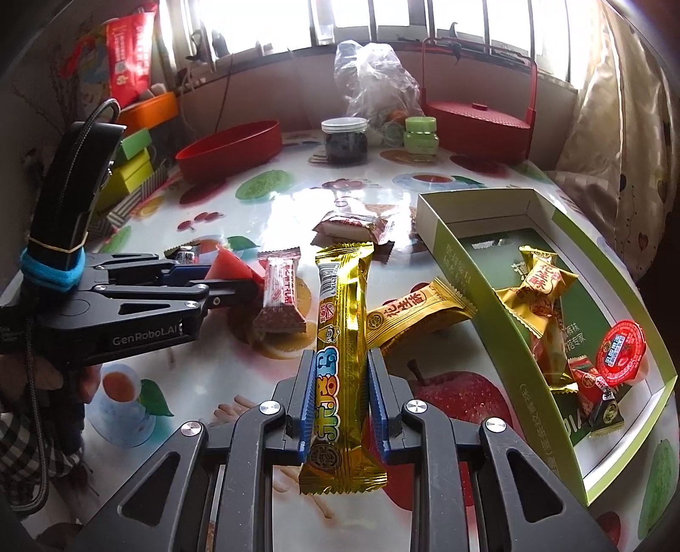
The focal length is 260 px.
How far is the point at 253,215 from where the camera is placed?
10.81 inches

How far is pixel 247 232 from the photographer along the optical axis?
0.253 metres

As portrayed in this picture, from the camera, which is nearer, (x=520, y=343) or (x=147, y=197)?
(x=520, y=343)

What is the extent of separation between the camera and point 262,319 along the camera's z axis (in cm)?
16.0

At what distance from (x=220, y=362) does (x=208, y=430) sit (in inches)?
3.71

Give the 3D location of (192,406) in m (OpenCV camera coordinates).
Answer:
(-0.092, 0.075, 0.134)

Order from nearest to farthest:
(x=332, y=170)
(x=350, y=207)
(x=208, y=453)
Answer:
(x=208, y=453), (x=350, y=207), (x=332, y=170)

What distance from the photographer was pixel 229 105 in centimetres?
51.2

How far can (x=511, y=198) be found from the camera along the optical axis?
210 millimetres

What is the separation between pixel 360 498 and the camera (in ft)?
0.316

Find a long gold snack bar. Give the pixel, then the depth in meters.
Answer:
[342, 340], 0.110 meters

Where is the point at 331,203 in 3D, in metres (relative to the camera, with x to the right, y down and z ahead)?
(-0.008, -0.093, 0.273)

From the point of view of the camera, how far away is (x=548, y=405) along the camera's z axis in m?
0.084

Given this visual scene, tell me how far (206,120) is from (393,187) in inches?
23.41

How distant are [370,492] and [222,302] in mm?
136

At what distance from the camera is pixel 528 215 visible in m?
0.223

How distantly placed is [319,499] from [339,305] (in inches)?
3.91

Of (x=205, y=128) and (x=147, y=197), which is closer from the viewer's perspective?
(x=147, y=197)
